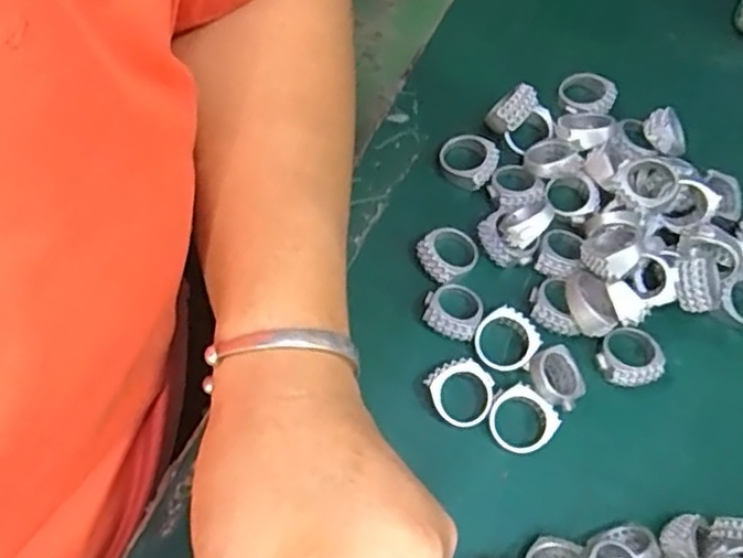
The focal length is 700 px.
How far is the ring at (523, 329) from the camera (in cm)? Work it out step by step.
Opposite edges: (525, 317), (484, 364)
Physical size ≈ 2.5 cm
Size in the image = √((525 − 484)² + (364 − 317)²) = 62 px
Depth = focal length × physical size / size in the image = 700 × 2.5 / 62 = 28.2 cm
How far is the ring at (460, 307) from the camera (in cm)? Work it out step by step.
Opposite edges: (425, 297), (479, 323)
Physical size ≈ 2.4 cm
Size in the image = √((479 − 425)² + (323 − 297)²) = 60 px
Depth = focal length × physical size / size in the image = 700 × 2.4 / 60 = 28.0 cm
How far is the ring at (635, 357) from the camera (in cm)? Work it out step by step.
Opposite edges: (595, 357), (665, 358)
Physical size ≈ 2.8 cm
Size in the image = √((665 − 595)² + (358 − 357)²) = 70 px
Depth = focal length × physical size / size in the image = 700 × 2.8 / 70 = 28.0 cm
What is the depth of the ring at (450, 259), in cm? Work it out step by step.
Opposite edges: (422, 268), (472, 239)
Physical size ≈ 2.4 cm
Size in the image = √((472 − 422)² + (268 − 239)²) = 58 px
Depth = focal length × physical size / size in the image = 700 × 2.4 / 58 = 29.0 cm
